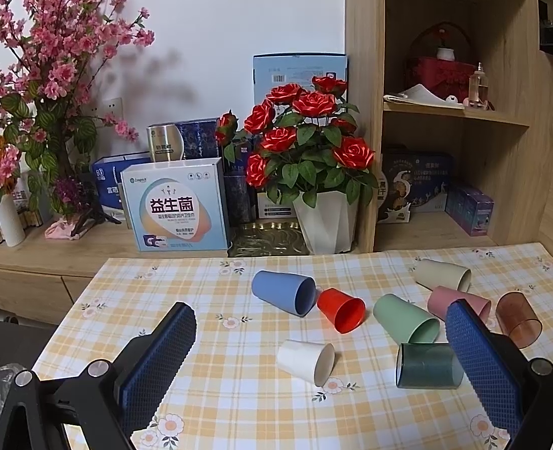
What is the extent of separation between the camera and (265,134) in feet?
1.925

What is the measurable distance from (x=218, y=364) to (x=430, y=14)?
1.076 m

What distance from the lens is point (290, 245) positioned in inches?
33.03

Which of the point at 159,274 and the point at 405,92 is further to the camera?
the point at 405,92

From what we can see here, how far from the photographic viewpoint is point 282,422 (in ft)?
1.165

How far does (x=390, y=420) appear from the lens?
33.5 cm

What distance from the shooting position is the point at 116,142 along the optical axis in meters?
1.009

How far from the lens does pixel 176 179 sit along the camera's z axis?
753 mm

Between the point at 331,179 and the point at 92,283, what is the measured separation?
0.611 meters

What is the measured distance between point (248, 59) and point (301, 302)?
0.746 metres

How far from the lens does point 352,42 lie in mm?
721

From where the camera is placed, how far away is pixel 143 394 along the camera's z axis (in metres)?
0.074

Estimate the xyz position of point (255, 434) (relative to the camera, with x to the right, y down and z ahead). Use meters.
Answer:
(-0.037, 0.273, 0.340)

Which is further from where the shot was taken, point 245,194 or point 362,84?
point 245,194

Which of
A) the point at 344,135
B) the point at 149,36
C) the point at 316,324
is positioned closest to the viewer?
the point at 316,324

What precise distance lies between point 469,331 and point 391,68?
0.926 metres

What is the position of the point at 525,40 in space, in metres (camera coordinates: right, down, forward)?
(0.608, -0.470, 0.484)

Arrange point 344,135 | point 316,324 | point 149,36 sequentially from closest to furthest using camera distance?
point 316,324 < point 344,135 < point 149,36

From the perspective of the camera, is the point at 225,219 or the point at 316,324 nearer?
the point at 316,324

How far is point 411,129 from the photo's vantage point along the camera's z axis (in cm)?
92.1

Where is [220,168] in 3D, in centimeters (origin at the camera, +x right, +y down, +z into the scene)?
(-14.3, -14.2, 77.2)

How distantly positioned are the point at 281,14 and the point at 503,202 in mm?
879

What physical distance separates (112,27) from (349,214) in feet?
2.928
